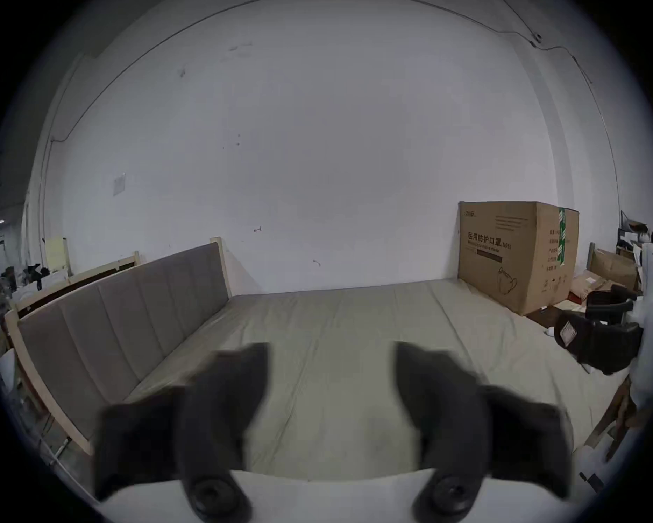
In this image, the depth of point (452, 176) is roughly 995 mm.
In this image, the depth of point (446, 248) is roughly 1105 mm.
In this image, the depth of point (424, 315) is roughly 751 mm.
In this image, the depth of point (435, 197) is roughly 1036 mm.
